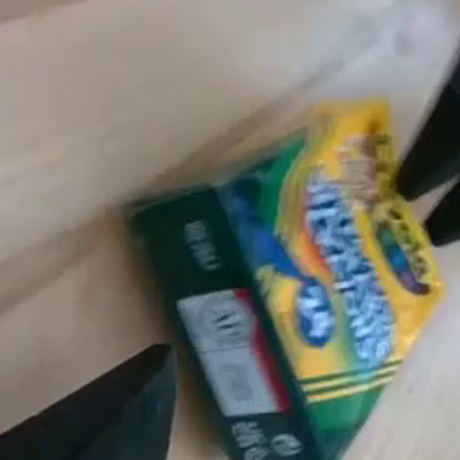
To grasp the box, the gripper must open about 6.9 cm.
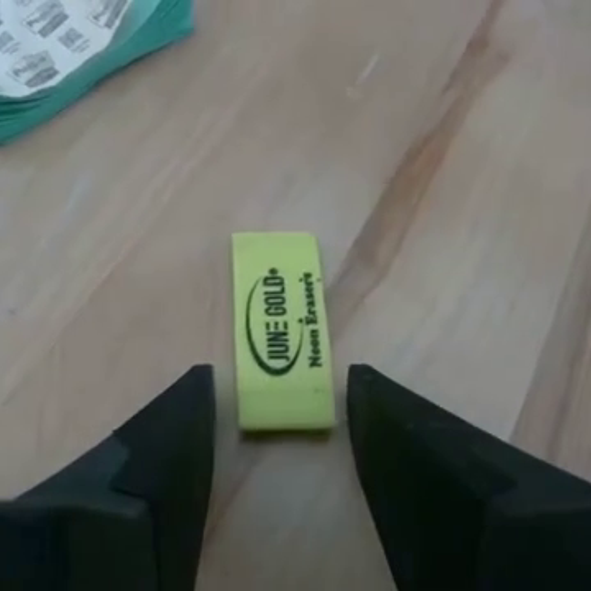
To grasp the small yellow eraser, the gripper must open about 1.9 cm.
